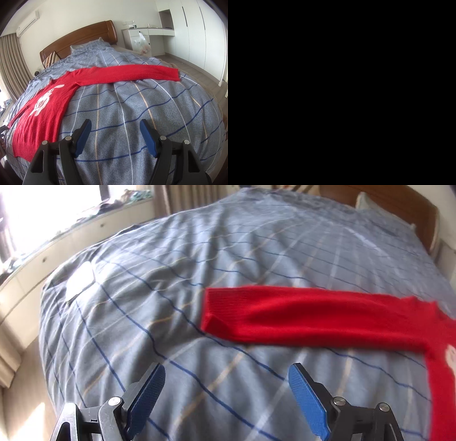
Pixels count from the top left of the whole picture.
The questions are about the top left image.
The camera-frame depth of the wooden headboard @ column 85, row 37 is 138.1 cm.
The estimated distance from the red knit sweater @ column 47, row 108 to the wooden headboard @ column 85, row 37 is 174.1 cm.
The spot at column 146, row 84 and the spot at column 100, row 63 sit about 30.7 cm from each other.
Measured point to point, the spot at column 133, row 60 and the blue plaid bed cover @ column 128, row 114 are 25.5 cm apart.
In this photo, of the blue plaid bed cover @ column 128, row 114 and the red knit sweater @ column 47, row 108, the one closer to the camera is the blue plaid bed cover.
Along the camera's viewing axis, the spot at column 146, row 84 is 19.7 cm out.
